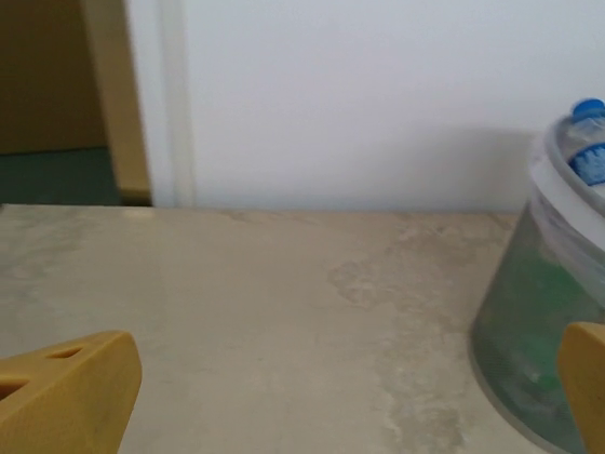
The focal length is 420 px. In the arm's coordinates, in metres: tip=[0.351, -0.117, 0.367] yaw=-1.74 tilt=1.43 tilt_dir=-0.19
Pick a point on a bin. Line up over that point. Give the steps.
Bin: pixel (579, 262)
Where the gripper would land: below the image
Gap right in the image ≈ 0.197 m
Gap up in the image ≈ 0.172 m
Image right, in the arm's axes = (cos(yaw), sin(yaw)) = (cos(-1.74), sin(-1.74)) = (-0.168, -0.986)
Image up, in the arm's axes = (-sin(yaw), cos(yaw)) = (0.986, -0.168)
Move = gap right × image right + gap up × image up = 0.197 × (-0.168, -0.986) + 0.172 × (0.986, -0.168) = (0.136, -0.223) m
Target = tip + move = (0.351, -0.117) + (0.136, -0.223) = (0.487, -0.340) m
Length of the move = √(0.136² + (-0.223)²) = 0.261 m
Lined up to begin with (within 0.02 m)? 0.261 ≥ 0.02, so no
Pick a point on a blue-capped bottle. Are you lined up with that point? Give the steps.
Blue-capped bottle: pixel (603, 157)
Where the gripper would land: below the image
Gap right in the image ≈ 0.221 m
Gap up in the image ≈ 0.238 m
Image right, in the arm's axes = (cos(yaw), sin(yaw)) = (cos(-1.74), sin(-1.74)) = (-0.168, -0.986)
Image up, in the arm's axes = (-sin(yaw), cos(yaw)) = (0.986, -0.168)
Move = gap right × image right + gap up × image up = 0.221 × (-0.168, -0.986) + 0.238 × (0.986, -0.168) = (0.198, -0.258) m
Target = tip + move = (0.351, -0.117) + (0.198, -0.258) = (0.549, -0.375) m
Length of the move = √(0.198² + (-0.258)²) = 0.325 m
Lined up (within 0.02 m)? 0.325 ≥ 0.02, so no
